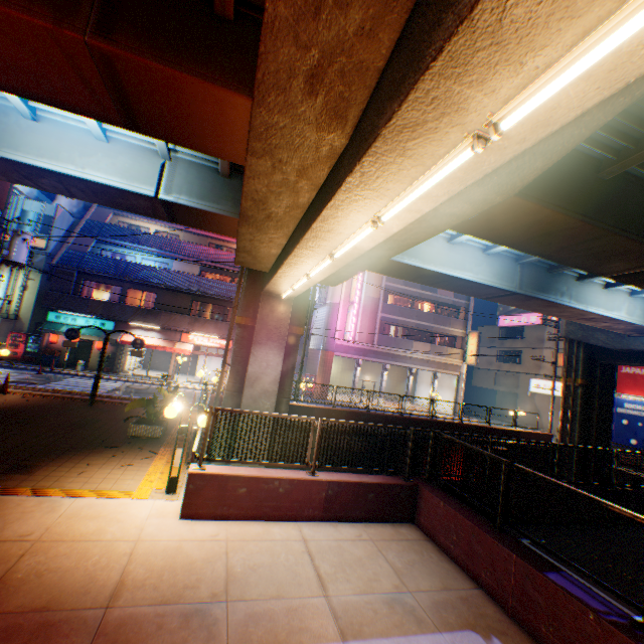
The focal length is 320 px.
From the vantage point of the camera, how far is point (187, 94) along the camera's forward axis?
17.9ft

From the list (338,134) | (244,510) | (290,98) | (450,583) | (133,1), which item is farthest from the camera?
(244,510)

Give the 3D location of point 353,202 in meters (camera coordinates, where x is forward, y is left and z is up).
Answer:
(5.24, -0.52, 1.94)

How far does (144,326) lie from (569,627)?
27.9m

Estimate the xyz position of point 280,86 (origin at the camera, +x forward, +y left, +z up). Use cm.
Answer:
(406, 53, 298)

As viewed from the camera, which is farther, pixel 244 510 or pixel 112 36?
pixel 244 510

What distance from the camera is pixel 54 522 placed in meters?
5.73

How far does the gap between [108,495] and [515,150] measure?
30.7 ft

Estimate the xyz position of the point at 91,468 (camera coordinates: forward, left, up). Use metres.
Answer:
(8.06, 5.78, -3.67)

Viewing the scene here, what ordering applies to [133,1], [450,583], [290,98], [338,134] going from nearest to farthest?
[290,98] < [338,134] < [133,1] < [450,583]

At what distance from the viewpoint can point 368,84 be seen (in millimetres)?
3961

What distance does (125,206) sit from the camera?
11070 millimetres

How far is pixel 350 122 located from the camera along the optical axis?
4445 millimetres

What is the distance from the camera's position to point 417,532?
7.45m

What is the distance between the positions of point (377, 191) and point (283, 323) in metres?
10.9

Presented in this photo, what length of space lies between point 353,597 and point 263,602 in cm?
144

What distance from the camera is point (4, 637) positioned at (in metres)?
3.61

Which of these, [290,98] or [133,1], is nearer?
[290,98]

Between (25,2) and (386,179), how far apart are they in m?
5.68

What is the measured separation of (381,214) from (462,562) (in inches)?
269

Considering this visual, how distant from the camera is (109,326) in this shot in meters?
24.9

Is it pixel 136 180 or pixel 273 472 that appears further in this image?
pixel 136 180

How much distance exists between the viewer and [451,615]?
5.03m
